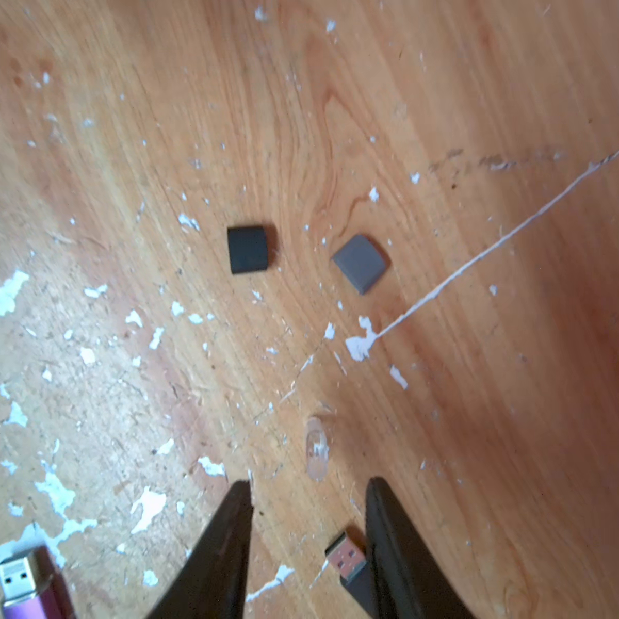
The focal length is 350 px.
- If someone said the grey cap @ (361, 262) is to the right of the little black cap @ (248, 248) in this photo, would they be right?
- Yes.
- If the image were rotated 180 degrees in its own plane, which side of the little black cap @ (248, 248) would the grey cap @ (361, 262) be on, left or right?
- Left.
